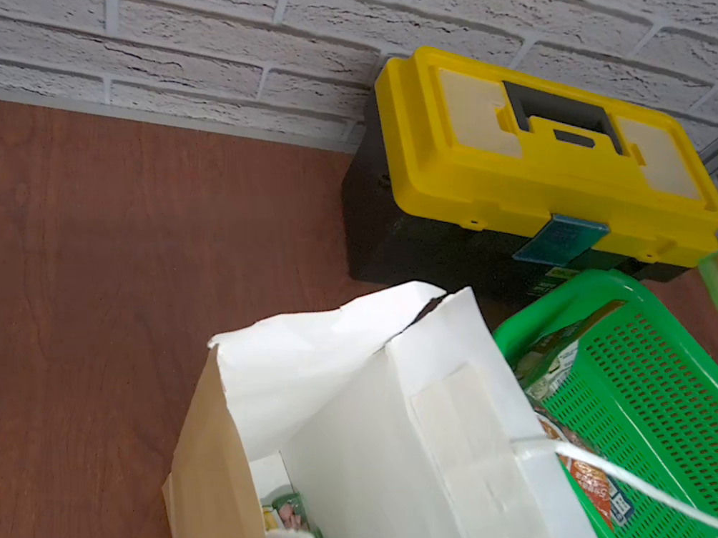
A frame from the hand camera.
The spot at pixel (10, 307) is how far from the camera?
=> Approximately 38.4 cm.
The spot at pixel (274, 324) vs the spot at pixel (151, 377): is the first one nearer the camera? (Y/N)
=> Y.
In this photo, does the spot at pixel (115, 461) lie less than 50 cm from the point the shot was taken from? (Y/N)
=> Y.
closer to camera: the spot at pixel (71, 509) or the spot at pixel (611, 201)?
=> The spot at pixel (71, 509).
